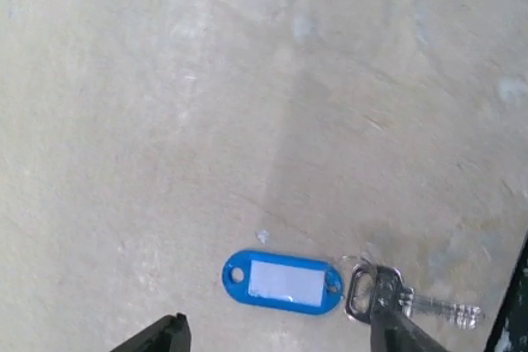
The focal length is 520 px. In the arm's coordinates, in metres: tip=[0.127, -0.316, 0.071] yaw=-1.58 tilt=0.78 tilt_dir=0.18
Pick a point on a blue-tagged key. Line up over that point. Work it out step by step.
Blue-tagged key: pixel (269, 280)
Spot straight below the gripper: (316, 282)
Offset right in the picture ~ -0.019 m
Offset up in the picture ~ 0.000 m
Picture right, in the arm's axes = (cos(yaw), sin(yaw)) = (cos(-1.58), sin(-1.58)) = (-0.009, -1.000)
Picture up, in the arm's axes = (-sin(yaw), cos(yaw)) = (1.000, -0.009)
Move = offset right * picture right + offset up * picture up = -0.019 * (-0.009, -1.000) + 0.000 * (1.000, -0.009) = (0.000, 0.019) m
Goal = tip + move = (0.127, -0.316) + (0.000, 0.019) = (0.127, -0.297) m
Distance to move = sqrt(0.000**2 + 0.019**2) = 0.019 m
Lined up already (within 0.02 m)? 0.019 < 0.02, so yes
